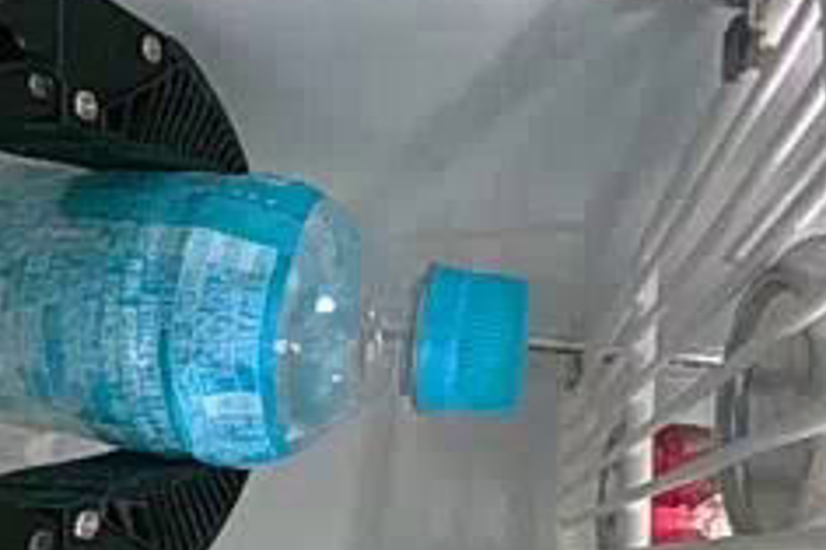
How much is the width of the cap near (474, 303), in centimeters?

2.4 centimeters

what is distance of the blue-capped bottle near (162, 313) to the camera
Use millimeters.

145 millimeters

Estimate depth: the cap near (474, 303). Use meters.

0.171 meters

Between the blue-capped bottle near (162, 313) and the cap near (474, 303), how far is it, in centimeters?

6.4 centimeters

